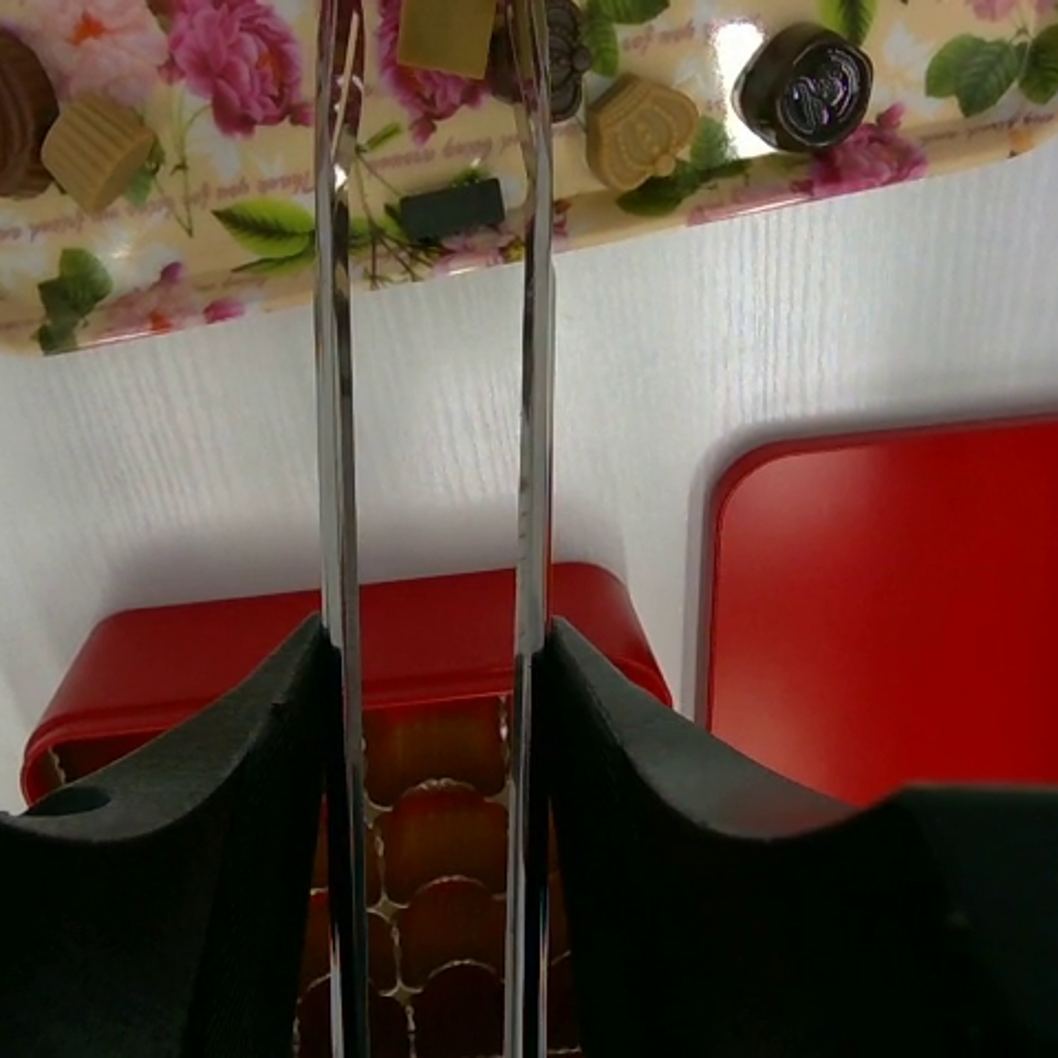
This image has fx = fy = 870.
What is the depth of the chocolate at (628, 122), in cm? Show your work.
Physical span ~ 2.3 cm
Edge pixels: (603, 97), (673, 167)
Span in pixels = sqrt((673 - 603)**2 + (167 - 97)**2) = 99 px
Depth = focal length * physical span / span in pixels = 870 * 2.3 / 99 = 20.2 cm
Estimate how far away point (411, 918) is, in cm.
29.0
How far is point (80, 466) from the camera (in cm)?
25.8
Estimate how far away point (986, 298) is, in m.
0.245
